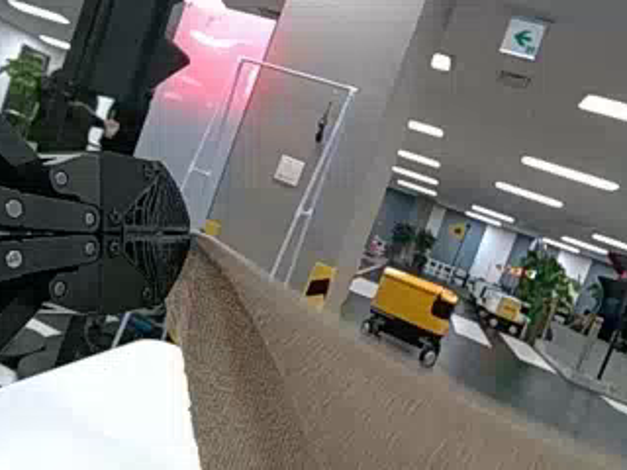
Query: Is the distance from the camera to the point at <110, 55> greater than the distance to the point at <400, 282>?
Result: no
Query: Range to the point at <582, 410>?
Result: 4.34 m
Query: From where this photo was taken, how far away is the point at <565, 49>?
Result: 2.90 m
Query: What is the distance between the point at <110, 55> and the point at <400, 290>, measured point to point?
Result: 3.04 m
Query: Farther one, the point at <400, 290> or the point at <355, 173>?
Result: the point at <400, 290>
